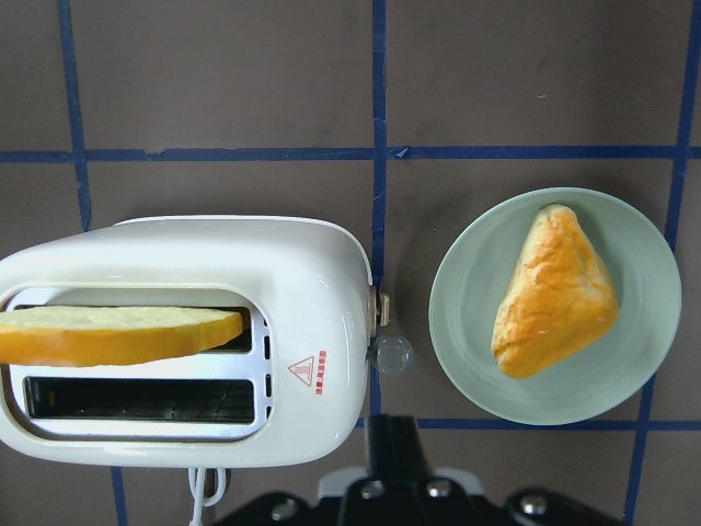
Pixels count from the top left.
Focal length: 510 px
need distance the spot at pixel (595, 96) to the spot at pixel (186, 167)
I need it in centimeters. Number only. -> 32.8
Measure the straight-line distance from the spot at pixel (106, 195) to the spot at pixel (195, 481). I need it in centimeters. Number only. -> 27.1
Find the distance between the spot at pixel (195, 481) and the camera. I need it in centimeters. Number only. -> 47.0
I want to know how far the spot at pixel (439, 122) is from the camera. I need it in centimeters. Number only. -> 39.9
